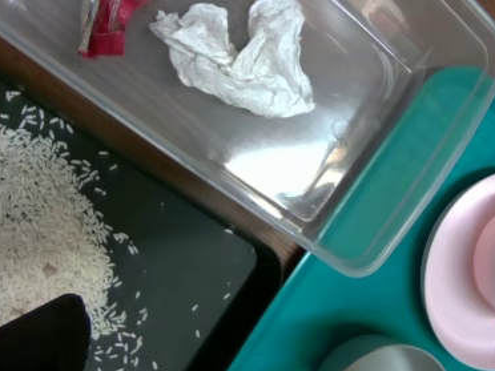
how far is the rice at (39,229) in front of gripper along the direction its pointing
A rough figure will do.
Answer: 17 cm in the pointing direction.
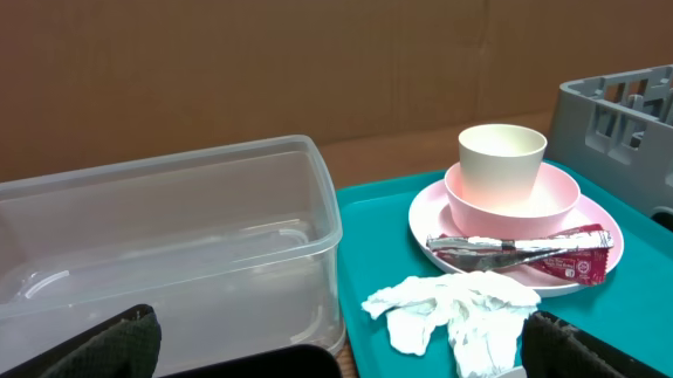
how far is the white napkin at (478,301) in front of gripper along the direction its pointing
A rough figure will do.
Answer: 14 cm in the pointing direction.
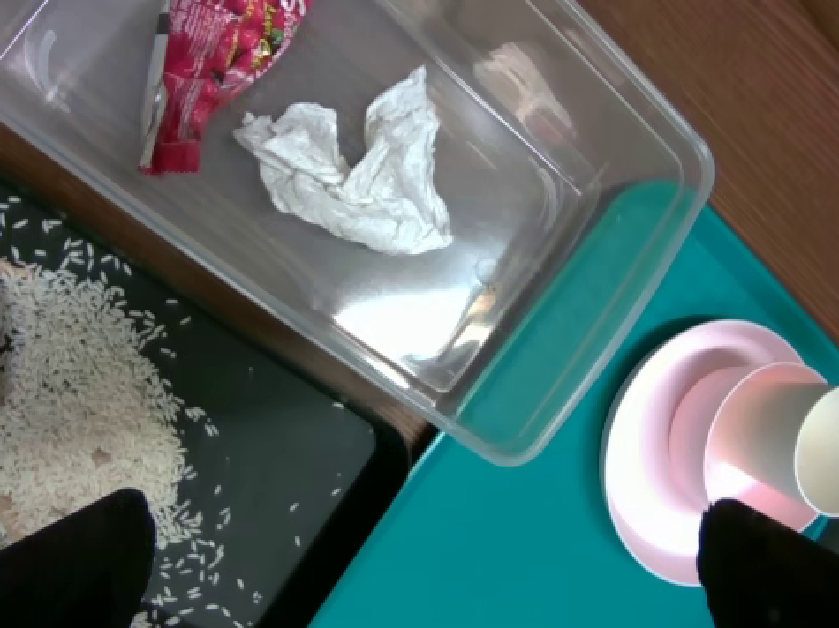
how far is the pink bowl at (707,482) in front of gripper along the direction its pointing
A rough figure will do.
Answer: 21 cm in the pointing direction.
